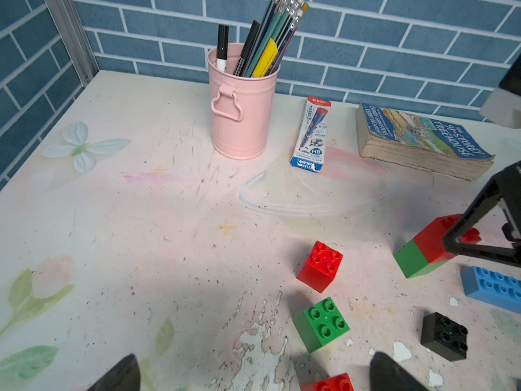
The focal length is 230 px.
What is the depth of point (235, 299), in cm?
25.8
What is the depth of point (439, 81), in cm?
50.4
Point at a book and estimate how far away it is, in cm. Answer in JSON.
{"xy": [409, 140], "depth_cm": 39.4}
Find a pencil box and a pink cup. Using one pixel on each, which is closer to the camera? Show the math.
Pencil box: pixel (311, 142), depth ≈ 39.7 cm
Pink cup: pixel (242, 98), depth ≈ 30.3 cm
Depths: 30.3 < 39.7
Closer: pink cup
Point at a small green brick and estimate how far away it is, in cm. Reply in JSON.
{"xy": [321, 324], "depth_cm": 21.4}
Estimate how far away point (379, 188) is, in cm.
37.3
